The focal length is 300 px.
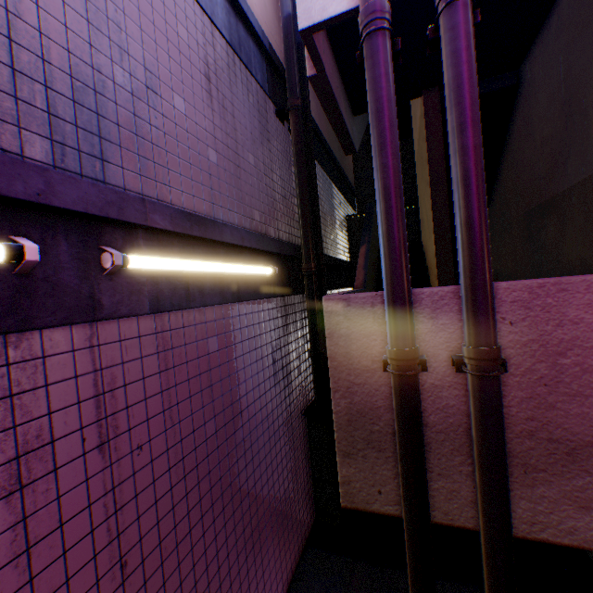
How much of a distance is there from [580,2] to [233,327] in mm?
4850

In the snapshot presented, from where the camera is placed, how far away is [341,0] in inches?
105

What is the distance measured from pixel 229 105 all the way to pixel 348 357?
2.99 m

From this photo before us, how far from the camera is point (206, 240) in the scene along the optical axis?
2643mm

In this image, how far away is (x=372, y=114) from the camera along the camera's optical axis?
2.23 metres

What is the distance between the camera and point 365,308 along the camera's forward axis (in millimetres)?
2736

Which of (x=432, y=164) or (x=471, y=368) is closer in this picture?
(x=471, y=368)

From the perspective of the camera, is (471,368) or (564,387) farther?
(564,387)

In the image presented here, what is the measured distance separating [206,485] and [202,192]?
2529mm

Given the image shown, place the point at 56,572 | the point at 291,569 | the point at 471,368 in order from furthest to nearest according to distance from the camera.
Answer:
the point at 291,569 > the point at 471,368 > the point at 56,572

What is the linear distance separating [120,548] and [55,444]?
80cm

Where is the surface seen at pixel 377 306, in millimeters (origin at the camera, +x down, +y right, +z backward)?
(89, 738, -2697)

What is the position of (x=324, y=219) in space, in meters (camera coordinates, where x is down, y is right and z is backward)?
(-1.82, 0.66, -6.96)

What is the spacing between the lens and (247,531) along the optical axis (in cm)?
296

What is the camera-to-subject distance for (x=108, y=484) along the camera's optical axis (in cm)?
169

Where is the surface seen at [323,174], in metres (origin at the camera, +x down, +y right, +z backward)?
(-2.97, 0.67, -7.22)

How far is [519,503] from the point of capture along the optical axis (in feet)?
7.86

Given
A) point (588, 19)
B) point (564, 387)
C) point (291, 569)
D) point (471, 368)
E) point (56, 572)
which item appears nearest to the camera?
point (56, 572)

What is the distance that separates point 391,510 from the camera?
9.02 feet

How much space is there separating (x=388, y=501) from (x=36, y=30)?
13.5 ft

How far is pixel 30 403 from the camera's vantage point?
138 centimetres

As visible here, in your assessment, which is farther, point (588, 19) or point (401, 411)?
point (588, 19)

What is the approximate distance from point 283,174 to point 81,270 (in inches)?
145
